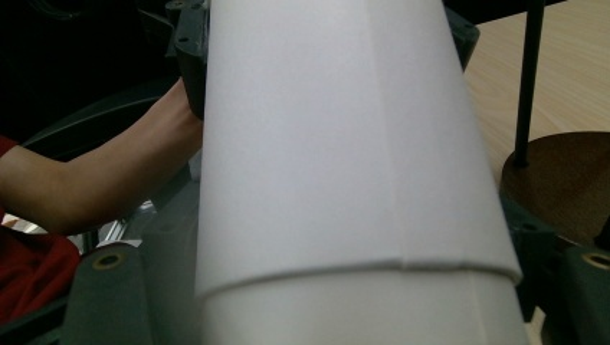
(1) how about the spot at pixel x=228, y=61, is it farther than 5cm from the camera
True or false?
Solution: True.
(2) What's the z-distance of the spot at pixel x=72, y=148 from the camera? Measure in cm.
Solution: 36.6cm or so.
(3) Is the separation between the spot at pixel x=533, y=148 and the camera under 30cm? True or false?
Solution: True.
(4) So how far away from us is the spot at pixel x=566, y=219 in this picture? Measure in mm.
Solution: Its depth is about 161mm.
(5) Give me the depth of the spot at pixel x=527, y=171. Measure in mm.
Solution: About 192mm.
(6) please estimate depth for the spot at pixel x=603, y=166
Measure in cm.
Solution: Close to 18.1cm.
